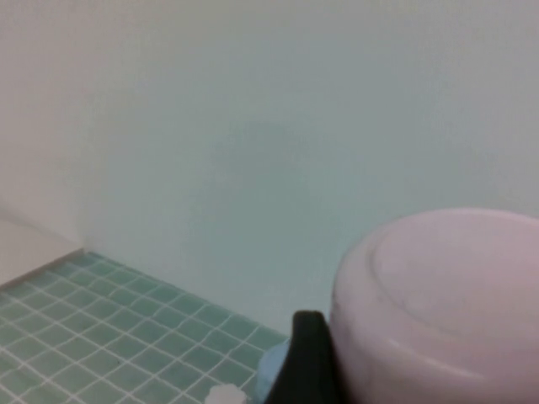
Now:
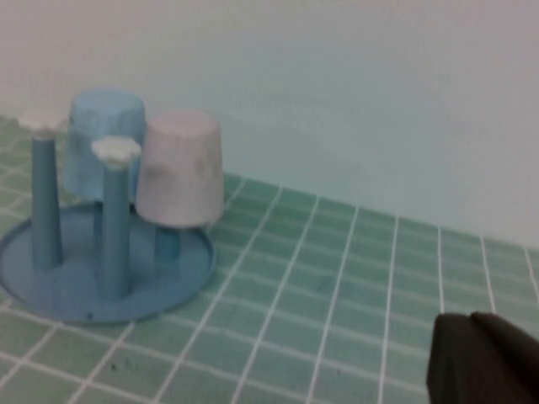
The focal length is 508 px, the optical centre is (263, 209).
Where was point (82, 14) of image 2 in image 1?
[268, 226]
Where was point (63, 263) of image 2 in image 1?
out of view
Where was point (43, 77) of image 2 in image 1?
[230, 270]
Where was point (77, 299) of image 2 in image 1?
out of view
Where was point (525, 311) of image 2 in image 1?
out of view
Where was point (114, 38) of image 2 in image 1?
[294, 248]
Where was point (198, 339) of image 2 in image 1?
out of view
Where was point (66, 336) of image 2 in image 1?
out of view
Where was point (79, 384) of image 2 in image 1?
out of view
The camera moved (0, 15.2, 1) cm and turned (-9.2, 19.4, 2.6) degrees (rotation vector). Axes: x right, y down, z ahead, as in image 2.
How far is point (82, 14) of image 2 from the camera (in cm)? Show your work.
In image 1: (268, 226)
Lens distortion: small
Corrected for the turn = (268, 226) rotated by (9.2, -19.4, -2.6) degrees = (88, 146)
Disparity in y = 146 - 14 = 132 px
Pixels from centre = 146 - 209 = -63 px
Depth = (focal length * move down - pixels from centre * move ahead) / disparity = (508 * 15.2 - (-63) * 1) / 132 = (7721.6 - (-63)) / 132 = 7784.6 / 132 = 59.0 cm
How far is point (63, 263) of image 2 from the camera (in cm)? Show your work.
In image 1: out of view, so can't triangulate
Estimated depth: about 45.5 cm
